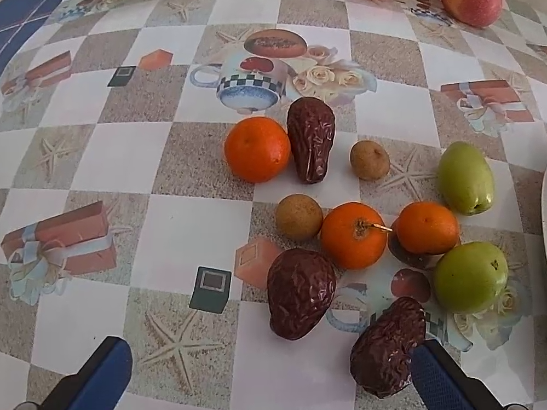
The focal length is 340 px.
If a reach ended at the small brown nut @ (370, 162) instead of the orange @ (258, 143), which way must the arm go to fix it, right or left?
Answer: left
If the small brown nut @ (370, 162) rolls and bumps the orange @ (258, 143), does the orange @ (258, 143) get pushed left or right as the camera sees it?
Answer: left
